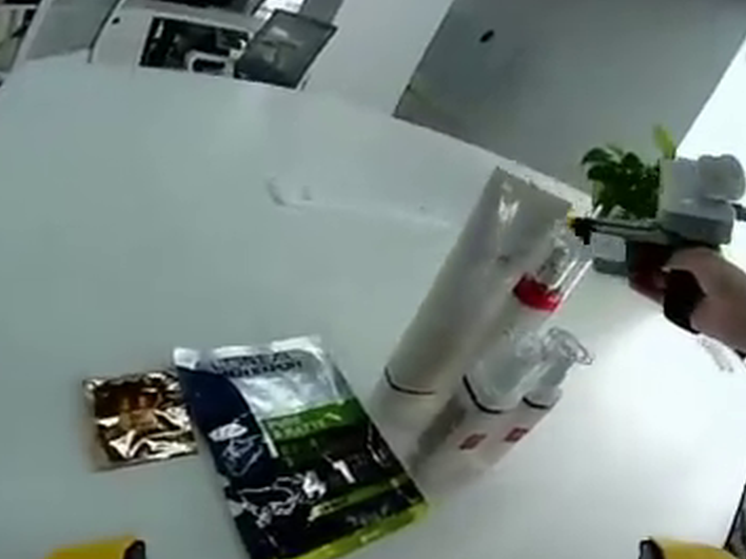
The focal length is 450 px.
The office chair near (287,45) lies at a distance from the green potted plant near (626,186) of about 1732 mm.
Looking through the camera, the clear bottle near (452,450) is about 262 mm away.
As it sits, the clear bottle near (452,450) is 119 mm tall.
